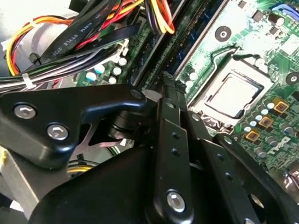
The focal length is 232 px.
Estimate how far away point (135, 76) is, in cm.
17.1
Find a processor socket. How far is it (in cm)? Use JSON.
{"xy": [231, 94], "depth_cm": 19.1}
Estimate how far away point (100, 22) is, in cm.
10.6
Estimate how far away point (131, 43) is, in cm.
16.3
